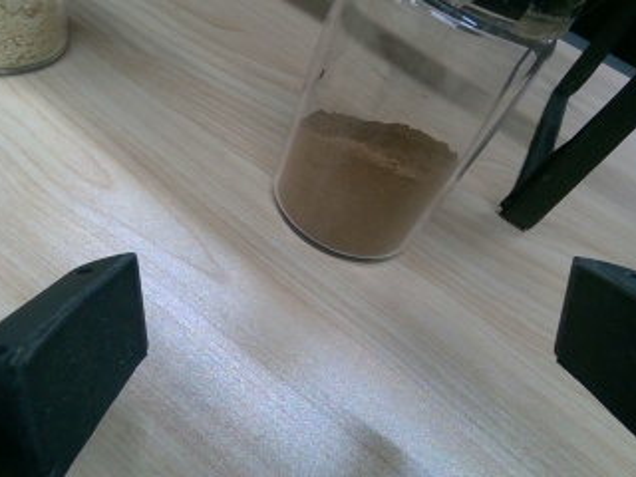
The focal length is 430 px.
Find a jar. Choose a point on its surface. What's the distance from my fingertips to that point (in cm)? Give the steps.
Where the fingertips would meet: pixel (345, 263), depth ≈ 11.2 cm
Jar: pixel (424, 66), depth ≈ 10.3 cm
Ahead = object depth - fingertip depth = 10.3 - 11.2 = -0.9 cm
Right of the fingertips ≈ 1.8 cm
Down from the fingertips ≈ -4.8 cm
Straight-line distance = √(ahead² + right² + down²) = √((-0.9)² + 1.8² + (-4.8)²) = 5.2 cm
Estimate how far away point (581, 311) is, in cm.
7.9
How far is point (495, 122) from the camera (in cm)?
11.8
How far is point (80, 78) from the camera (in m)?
0.17
